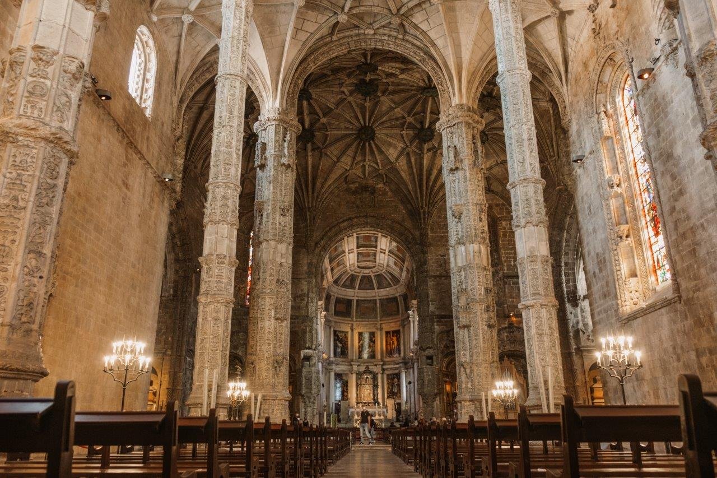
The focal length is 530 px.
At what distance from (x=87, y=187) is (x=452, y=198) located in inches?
487

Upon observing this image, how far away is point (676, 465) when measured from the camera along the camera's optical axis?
412cm

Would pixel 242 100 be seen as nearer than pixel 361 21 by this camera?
Yes

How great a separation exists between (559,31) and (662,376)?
12.9m

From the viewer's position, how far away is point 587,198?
1878cm

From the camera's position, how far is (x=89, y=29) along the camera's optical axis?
711 centimetres

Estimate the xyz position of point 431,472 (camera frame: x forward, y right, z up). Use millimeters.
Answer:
(10109, 1394, -4490)

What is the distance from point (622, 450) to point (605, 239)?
10605mm

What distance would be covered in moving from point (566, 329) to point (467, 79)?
15.7m

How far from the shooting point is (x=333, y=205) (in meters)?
36.6

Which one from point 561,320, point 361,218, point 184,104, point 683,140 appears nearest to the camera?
point 683,140

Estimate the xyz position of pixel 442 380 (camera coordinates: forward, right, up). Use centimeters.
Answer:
(3238, 519, -872)

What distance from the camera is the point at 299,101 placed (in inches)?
1206

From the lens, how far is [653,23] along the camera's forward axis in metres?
14.1

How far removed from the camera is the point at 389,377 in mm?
47031

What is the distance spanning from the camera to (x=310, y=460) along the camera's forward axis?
9.75 metres

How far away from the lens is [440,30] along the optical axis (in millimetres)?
21703

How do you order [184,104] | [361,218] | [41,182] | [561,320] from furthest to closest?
[361,218]
[561,320]
[184,104]
[41,182]

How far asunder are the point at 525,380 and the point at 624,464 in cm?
2890

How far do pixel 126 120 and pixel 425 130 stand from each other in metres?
21.0

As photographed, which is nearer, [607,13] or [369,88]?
[607,13]

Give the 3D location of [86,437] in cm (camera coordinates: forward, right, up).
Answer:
(330, -170, -125)

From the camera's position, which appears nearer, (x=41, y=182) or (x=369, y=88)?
(x=41, y=182)
